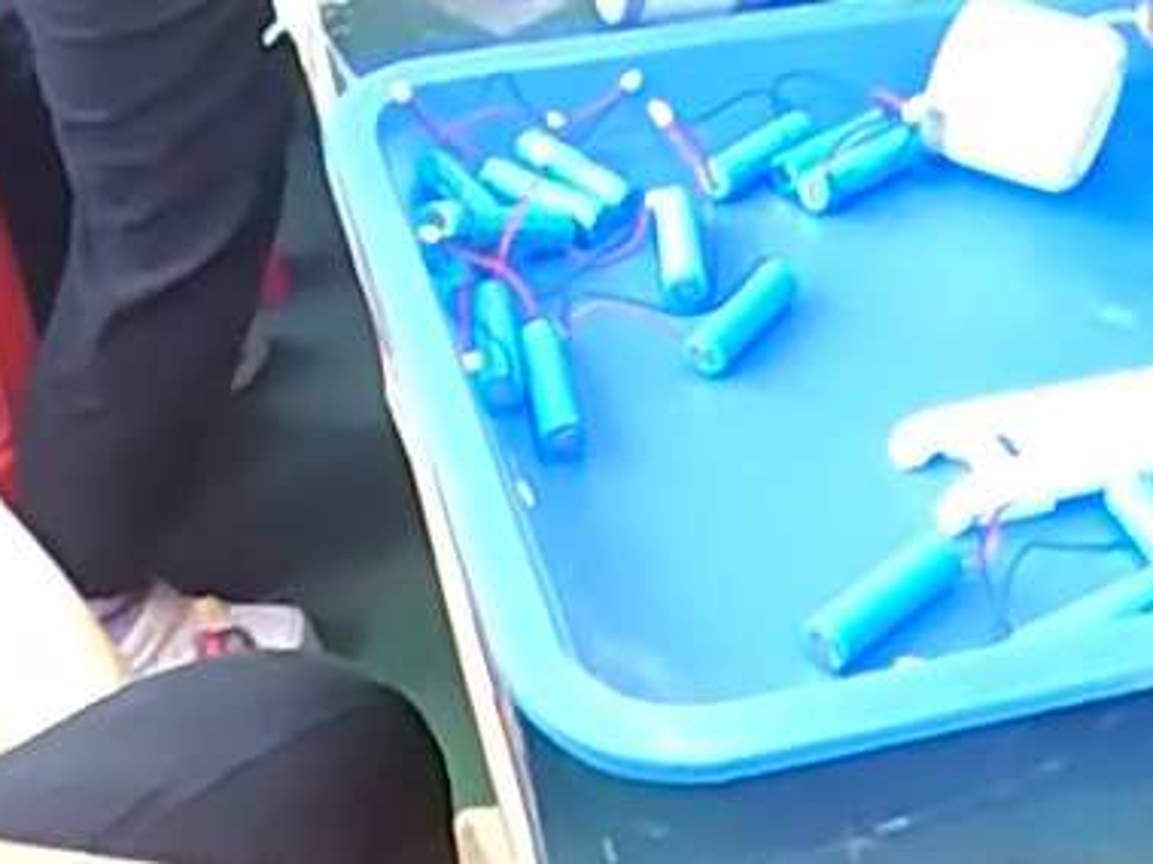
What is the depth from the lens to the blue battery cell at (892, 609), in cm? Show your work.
Opposite edges: (811, 658), (957, 542)
Physical size across the view ≈ 5.0 cm
Size in pixels = sqrt((957 - 811)^2 + (658 - 542)^2) = 186 px
Focal length ≈ 1820 px
Depth = focal length * physical size / size in pixels = 1820 * 5.0 / 186 = 48.9 cm
